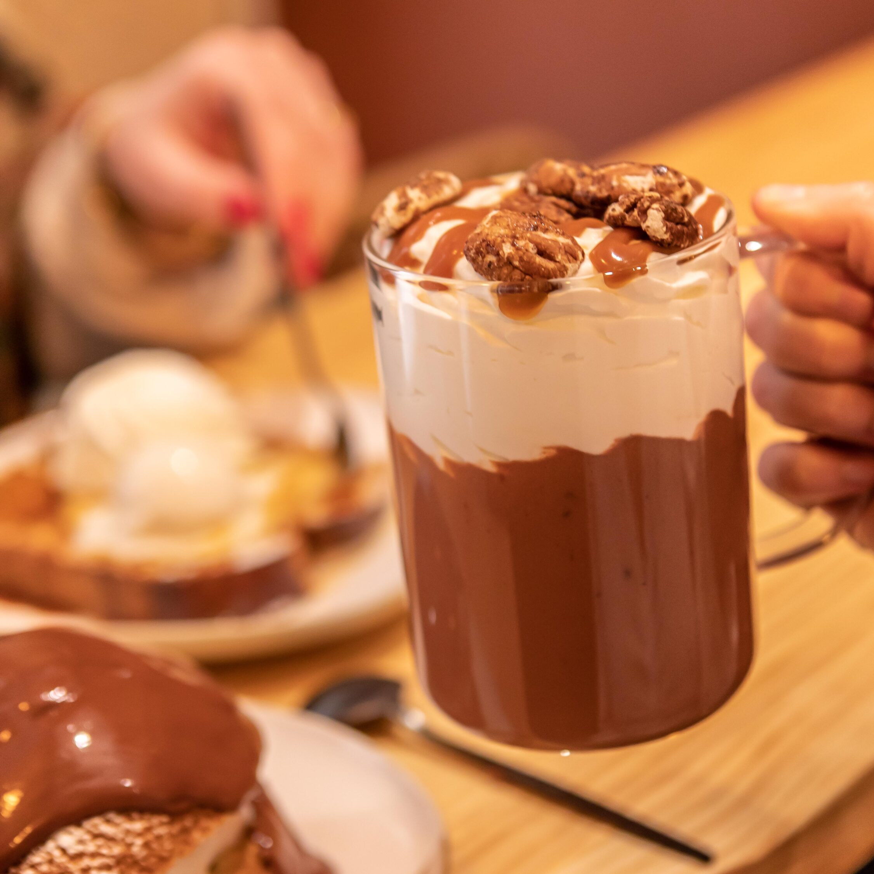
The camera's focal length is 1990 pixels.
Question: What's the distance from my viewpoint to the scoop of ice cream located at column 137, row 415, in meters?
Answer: 0.665

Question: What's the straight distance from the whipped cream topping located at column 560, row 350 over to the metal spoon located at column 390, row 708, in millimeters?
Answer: 180

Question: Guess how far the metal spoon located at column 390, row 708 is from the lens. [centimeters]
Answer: 53.8

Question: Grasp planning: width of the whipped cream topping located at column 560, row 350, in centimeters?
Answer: 7.1

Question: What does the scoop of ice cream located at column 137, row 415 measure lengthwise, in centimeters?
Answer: 6.0

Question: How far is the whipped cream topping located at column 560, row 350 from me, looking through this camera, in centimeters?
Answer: 38.4

